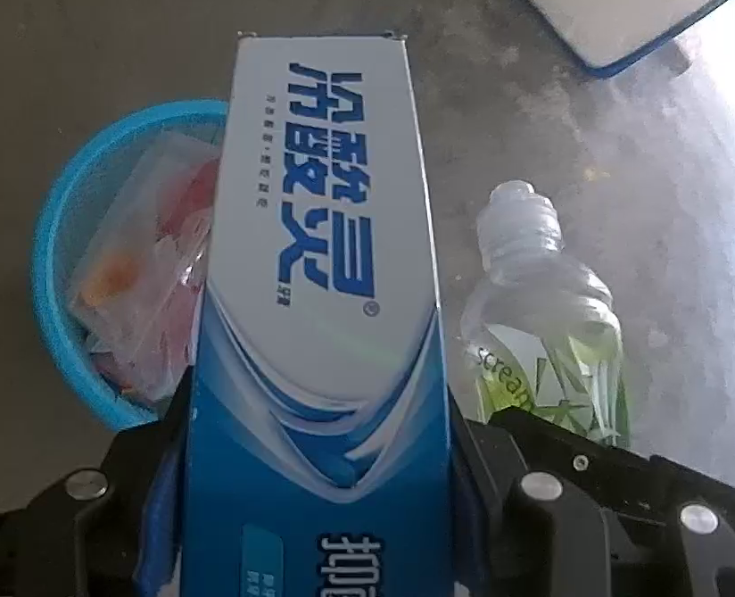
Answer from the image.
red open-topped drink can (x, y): red open-topped drink can not visible
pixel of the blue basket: (57, 313)
